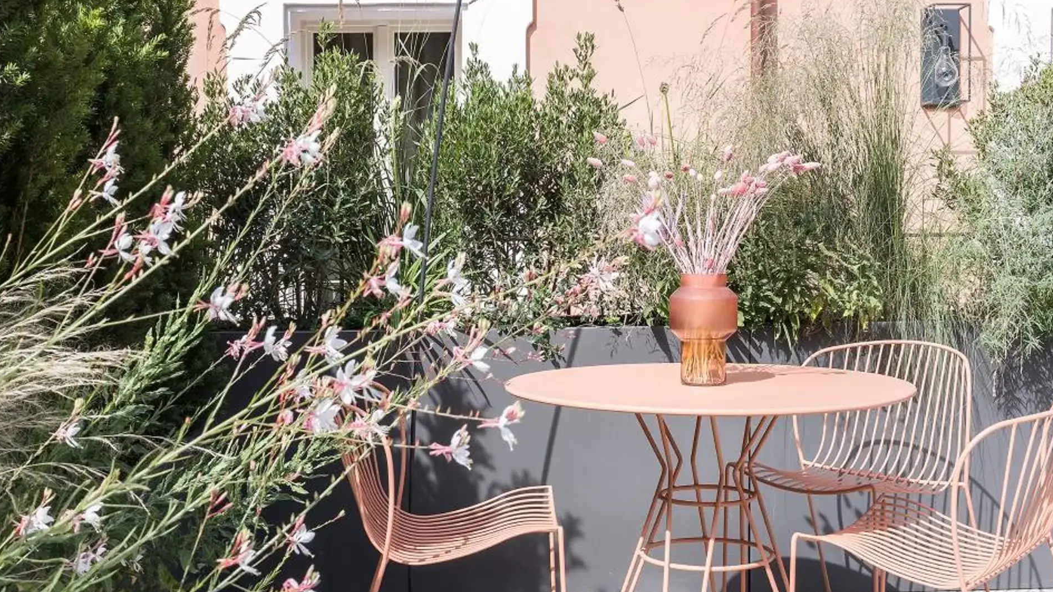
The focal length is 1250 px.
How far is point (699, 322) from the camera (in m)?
3.309
